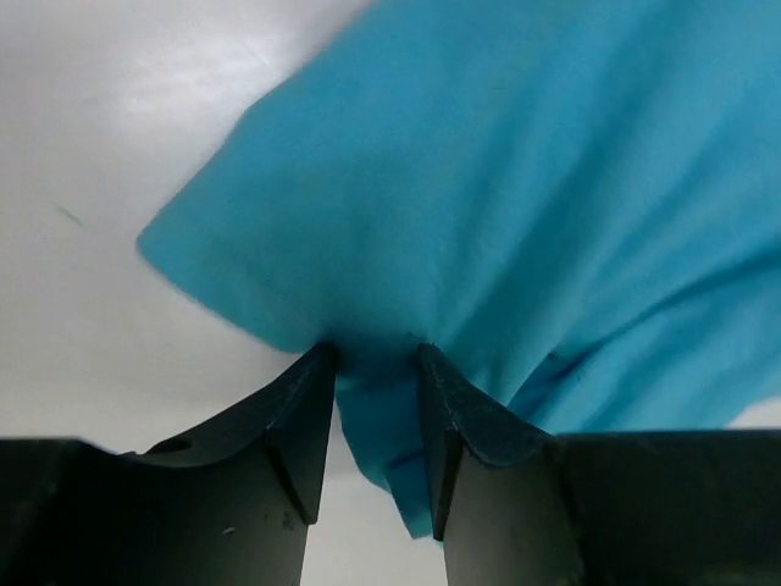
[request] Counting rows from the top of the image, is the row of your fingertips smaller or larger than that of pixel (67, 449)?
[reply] The row number is smaller for the fingertips.
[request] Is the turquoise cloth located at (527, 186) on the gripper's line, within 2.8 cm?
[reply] No
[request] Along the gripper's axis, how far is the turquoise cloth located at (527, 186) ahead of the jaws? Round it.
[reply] 1 in in the pointing direction.
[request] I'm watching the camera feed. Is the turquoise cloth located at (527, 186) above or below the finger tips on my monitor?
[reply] In the camera image, the turquoise cloth located at (527, 186) is above the finger tips.
